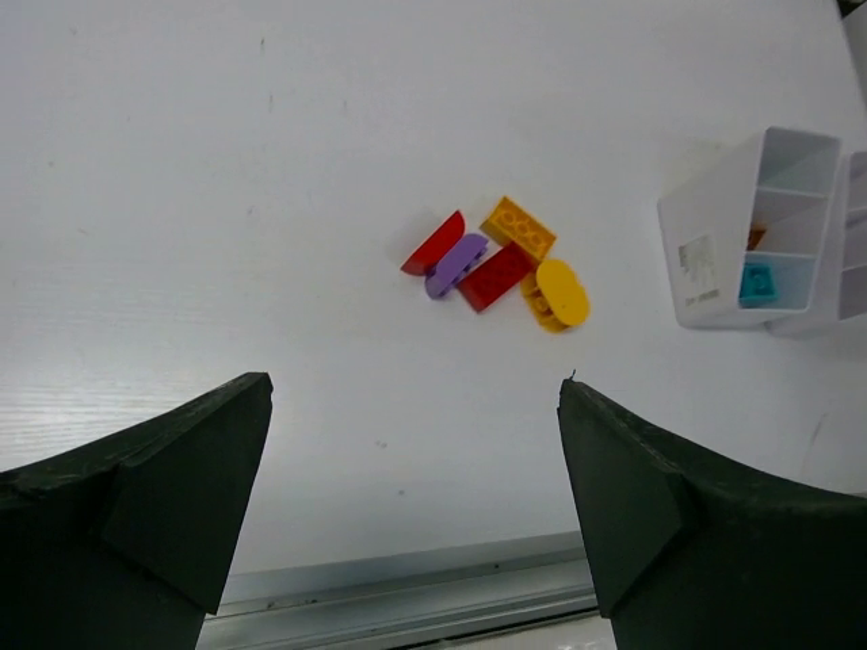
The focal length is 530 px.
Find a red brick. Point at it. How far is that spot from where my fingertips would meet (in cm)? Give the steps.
Where the fingertips would meet: at (411, 389), depth: about 14.9 cm
Red brick: at (495, 278), depth: about 45.7 cm
Ahead = object depth - fingertip depth = 45.7 - 14.9 = 30.8 cm
Right of the fingertips: about 5.9 cm
Down from the fingertips: about -6.1 cm
Distance = sqrt(ahead^2 + right^2 + down^2) = sqrt(30.8^2 + 5.9^2 + (-6.1)^2) = 31.9 cm
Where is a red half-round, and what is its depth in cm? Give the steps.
Location: (434, 243)
Opposite edges: (410, 274), (462, 217)
Apparent span = sqrt((462 - 410)^2 + (274 - 217)^2) = 77 px
Actual span: about 6.5 cm
Depth = focal length * actual span / apparent span = 530 * 6.5 / 77 = 44.7 cm
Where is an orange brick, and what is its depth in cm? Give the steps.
Location: (518, 225)
Opposite edges: (492, 211), (547, 255)
Apparent span = sqrt((547 - 492)^2 + (255 - 211)^2) = 70 px
Actual span: about 6.4 cm
Depth = focal length * actual span / apparent span = 530 * 6.4 / 70 = 48.5 cm
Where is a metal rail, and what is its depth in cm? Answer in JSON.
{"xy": [408, 589], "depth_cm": 40.0}
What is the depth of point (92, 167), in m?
0.39
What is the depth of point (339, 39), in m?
0.49
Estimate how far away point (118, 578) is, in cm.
7.9
